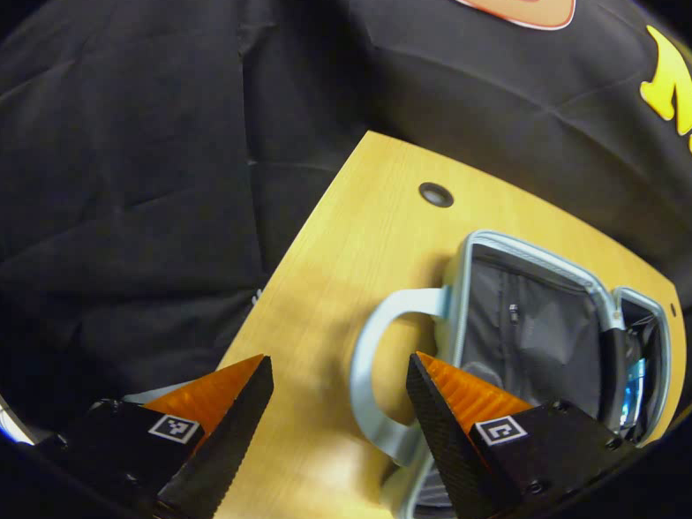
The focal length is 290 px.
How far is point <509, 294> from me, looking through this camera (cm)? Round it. ~23 centimetres
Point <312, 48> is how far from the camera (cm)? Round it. ~34 centimetres
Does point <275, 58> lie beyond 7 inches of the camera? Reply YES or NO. YES
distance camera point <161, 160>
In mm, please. ~370 millimetres
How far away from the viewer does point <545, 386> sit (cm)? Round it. ~17 centimetres
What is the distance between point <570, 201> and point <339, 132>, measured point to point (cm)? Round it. ~49 centimetres
